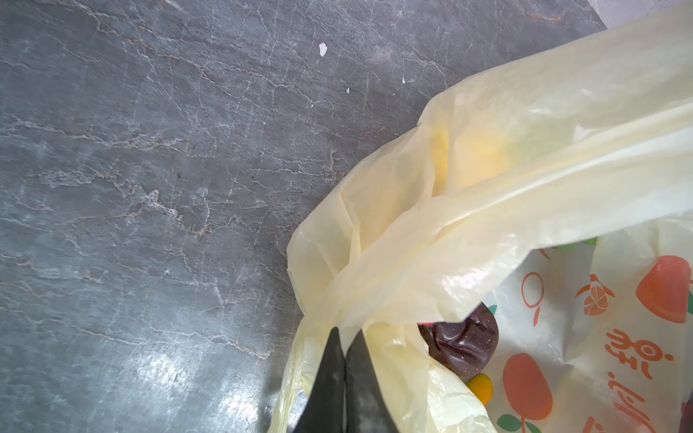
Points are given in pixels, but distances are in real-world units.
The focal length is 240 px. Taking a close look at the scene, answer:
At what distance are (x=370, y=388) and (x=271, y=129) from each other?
0.150m

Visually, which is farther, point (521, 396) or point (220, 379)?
point (521, 396)

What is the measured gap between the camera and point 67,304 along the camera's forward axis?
12.3cm

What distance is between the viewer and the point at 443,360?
14.8 centimetres

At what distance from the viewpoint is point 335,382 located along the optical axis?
6.8 centimetres

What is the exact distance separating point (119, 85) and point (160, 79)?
0.068ft

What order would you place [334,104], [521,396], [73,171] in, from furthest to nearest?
[521,396], [334,104], [73,171]

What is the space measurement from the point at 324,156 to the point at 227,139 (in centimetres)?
6.5

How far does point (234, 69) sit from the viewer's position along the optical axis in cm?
16.3

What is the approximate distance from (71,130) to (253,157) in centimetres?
9.3

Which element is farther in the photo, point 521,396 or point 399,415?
point 521,396

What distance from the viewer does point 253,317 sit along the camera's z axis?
150mm

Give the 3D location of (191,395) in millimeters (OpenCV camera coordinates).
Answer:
(-87, 99, 136)

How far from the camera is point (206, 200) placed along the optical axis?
0.149 m

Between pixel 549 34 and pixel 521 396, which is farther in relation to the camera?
pixel 549 34

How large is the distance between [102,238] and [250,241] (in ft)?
0.244

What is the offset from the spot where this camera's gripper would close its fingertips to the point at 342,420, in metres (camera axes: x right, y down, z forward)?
(0.000, -0.002, -0.034)

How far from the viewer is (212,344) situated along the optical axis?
14.1 centimetres

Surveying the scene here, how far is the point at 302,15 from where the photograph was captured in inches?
7.21

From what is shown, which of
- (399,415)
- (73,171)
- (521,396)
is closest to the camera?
(399,415)

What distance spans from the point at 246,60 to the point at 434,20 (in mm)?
177

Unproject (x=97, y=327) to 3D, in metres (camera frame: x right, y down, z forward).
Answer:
(-0.129, 0.059, 0.126)

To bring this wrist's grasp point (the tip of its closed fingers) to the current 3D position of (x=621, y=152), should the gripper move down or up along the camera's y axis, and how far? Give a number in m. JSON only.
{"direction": "up", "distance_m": 0.063}

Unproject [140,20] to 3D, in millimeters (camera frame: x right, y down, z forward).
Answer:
(-126, -106, 148)

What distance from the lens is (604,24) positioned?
338 millimetres

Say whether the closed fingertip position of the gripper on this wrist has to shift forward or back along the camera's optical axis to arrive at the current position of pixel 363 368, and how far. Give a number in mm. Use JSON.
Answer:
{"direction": "back", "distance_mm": 22}

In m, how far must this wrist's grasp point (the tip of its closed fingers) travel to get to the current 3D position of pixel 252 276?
0.083
